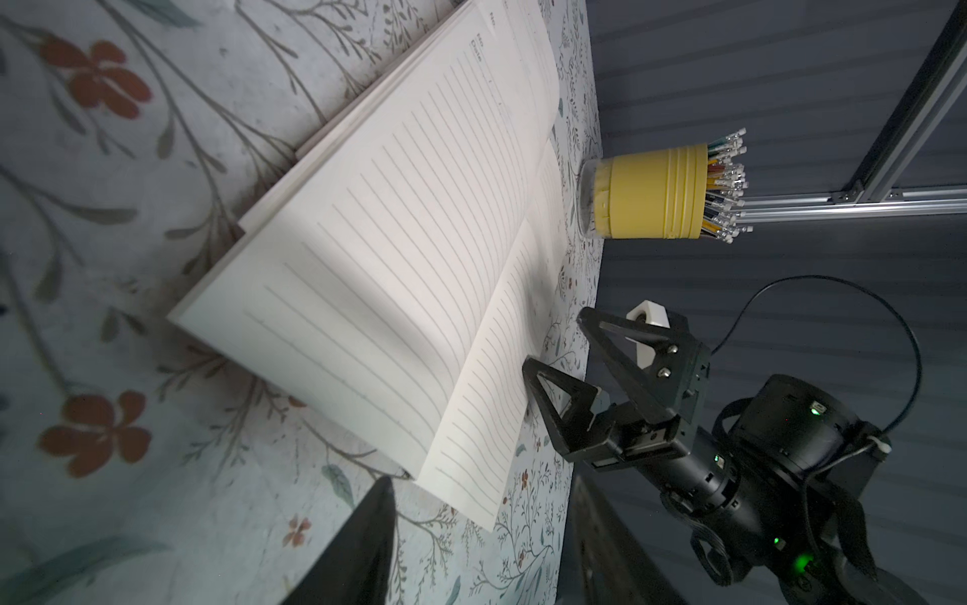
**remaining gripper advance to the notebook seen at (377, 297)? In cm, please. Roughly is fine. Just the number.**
5

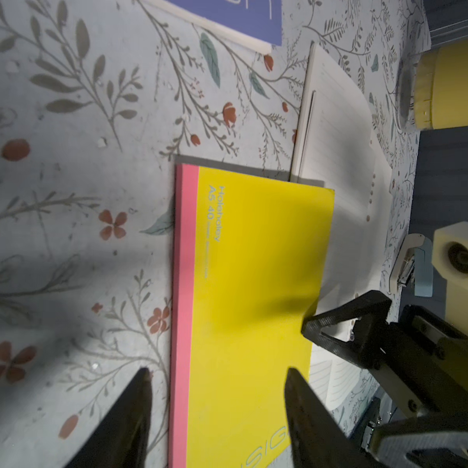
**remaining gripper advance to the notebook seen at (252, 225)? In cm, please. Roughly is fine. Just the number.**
8

